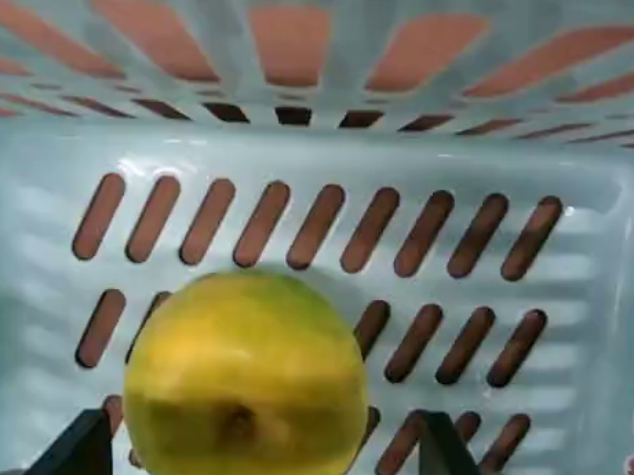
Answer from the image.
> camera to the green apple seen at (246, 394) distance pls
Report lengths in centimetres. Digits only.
15.6
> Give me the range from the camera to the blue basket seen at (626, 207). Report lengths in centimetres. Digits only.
21.5
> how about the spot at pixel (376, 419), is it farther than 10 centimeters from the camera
yes
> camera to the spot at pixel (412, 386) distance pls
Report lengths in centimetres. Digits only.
22.8
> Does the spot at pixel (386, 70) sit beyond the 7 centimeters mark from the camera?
yes
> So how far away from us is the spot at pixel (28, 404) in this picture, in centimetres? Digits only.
22.2
